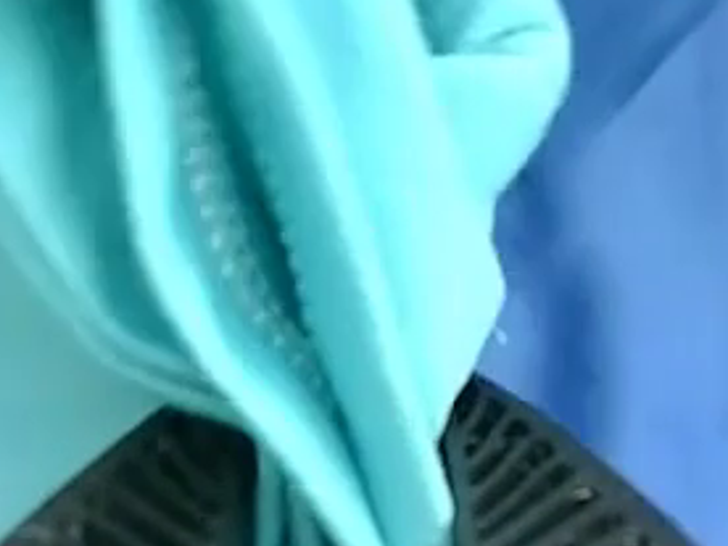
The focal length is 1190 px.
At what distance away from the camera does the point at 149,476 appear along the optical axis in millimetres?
109

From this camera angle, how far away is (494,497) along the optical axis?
10.6 cm

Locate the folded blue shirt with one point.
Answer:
(673, 135)

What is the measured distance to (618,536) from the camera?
0.330 ft

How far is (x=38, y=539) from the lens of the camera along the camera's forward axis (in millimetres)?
100

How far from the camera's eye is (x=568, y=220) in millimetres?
198

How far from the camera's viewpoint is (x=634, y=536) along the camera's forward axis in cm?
10.0

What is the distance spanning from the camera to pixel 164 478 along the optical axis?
0.109 meters
